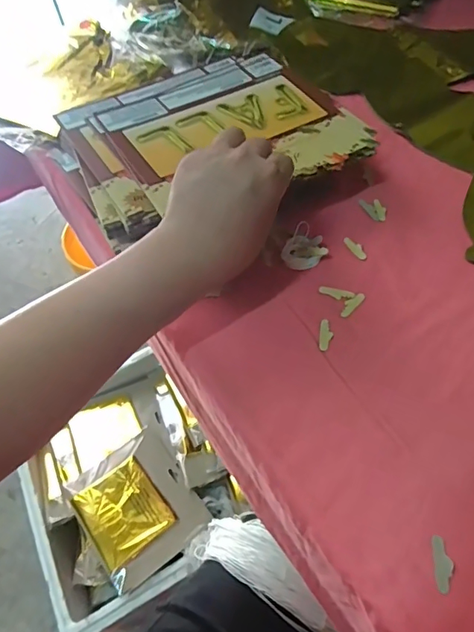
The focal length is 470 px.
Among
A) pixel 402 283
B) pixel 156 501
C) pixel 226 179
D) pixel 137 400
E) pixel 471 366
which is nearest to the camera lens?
pixel 226 179

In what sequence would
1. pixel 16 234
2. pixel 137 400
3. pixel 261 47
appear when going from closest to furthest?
pixel 261 47
pixel 137 400
pixel 16 234

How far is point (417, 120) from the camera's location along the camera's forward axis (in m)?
0.485

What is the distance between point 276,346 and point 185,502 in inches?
19.71

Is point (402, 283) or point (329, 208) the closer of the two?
point (402, 283)

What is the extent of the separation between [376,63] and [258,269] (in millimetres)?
323

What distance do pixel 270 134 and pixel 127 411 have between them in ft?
2.006

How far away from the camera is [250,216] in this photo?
0.302 m

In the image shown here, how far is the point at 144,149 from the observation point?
0.393 metres

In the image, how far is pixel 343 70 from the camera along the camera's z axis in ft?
1.739

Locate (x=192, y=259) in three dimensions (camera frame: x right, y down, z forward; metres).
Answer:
(-0.028, -0.036, 0.300)

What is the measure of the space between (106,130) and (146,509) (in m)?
0.566

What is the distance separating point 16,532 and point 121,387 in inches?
17.89

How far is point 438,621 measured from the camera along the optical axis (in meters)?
0.240

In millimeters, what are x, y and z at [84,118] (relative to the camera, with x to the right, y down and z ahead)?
(-137, -177, 425)

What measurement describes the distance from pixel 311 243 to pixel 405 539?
0.739 ft

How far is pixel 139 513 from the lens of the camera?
730 mm

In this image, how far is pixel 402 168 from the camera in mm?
446

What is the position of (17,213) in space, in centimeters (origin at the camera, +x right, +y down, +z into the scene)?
(-71.0, -33.1, 152.8)

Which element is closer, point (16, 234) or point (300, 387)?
point (300, 387)

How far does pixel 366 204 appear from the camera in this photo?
423mm

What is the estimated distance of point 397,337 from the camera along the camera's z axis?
34.3 centimetres

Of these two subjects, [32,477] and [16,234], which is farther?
[16,234]
